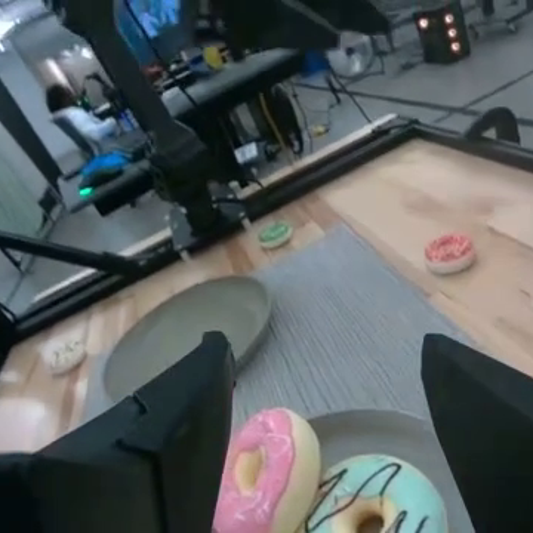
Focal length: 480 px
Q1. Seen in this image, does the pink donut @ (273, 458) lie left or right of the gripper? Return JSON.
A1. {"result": "left"}

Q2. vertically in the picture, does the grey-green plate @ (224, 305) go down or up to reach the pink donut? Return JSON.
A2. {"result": "down"}

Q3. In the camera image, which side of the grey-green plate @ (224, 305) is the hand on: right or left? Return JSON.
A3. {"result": "right"}

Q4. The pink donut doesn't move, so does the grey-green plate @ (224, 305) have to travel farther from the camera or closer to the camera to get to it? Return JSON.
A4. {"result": "closer"}

